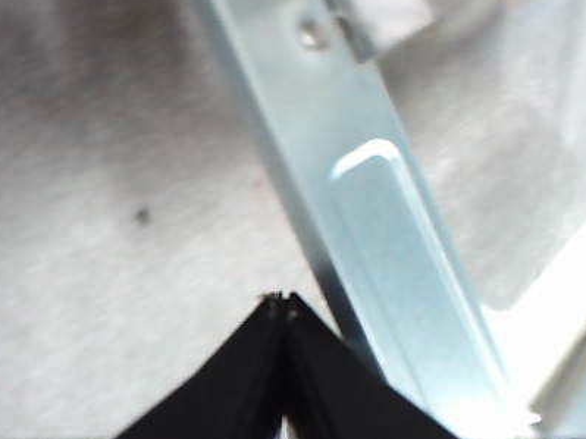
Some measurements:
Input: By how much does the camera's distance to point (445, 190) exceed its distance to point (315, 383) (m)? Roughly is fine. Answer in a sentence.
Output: Behind point (315, 383), at a greater camera distance, sits point (445, 190), by 0.17 meters.
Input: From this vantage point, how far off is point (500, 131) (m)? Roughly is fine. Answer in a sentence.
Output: The depth of point (500, 131) is 0.28 meters.
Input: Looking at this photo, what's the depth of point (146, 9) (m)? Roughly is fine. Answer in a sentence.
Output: The camera sees point (146, 9) at a depth of 0.17 meters.
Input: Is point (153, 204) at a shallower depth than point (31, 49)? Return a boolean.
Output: False
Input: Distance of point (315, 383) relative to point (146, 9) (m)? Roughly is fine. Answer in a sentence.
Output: The real-world distance between point (146, 9) and point (315, 383) is approximately 0.12 meters.
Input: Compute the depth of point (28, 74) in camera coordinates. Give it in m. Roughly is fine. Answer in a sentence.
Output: The camera is separated from point (28, 74) by 0.15 meters.
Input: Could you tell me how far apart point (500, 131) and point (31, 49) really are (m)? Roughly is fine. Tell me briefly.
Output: Straight-line distance, point (500, 131) to point (31, 49): 0.20 meters.
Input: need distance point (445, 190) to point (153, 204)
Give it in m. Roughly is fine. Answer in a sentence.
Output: Going straight from point (445, 190) to point (153, 204) covers 0.13 meters.
